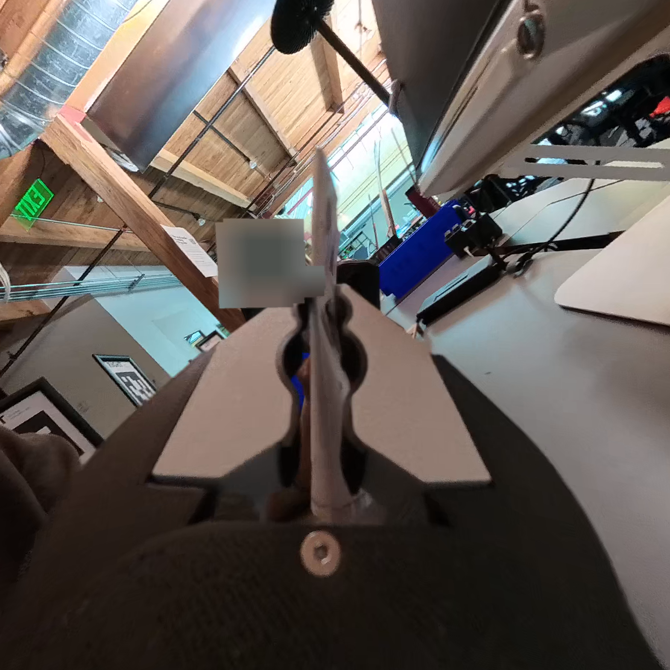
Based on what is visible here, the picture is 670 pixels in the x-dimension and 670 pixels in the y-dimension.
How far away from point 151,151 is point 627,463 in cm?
280.4

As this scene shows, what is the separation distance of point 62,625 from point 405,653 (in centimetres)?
4.3

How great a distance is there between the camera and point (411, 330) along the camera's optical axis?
502 mm

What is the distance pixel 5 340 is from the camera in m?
4.334

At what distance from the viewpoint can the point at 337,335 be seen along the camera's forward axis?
14.8cm

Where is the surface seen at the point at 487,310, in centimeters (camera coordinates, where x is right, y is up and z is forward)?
(16.6, 2.9, 38.3)

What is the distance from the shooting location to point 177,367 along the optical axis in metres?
4.517

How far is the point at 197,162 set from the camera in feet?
14.736

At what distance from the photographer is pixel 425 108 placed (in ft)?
0.749

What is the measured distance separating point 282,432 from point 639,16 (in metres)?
0.127

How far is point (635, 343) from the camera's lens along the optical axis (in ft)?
0.619

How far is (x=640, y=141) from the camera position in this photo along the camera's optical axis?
2.136 meters

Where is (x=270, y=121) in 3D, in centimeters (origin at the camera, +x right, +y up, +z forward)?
(-88.0, 288.4, 442.7)

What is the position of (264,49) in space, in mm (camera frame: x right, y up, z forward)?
(-791, 3152, 3579)

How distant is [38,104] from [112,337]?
10.060 feet

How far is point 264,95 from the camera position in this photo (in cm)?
433.7

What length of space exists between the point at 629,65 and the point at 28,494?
526mm

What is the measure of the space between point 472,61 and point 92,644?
20.6 centimetres
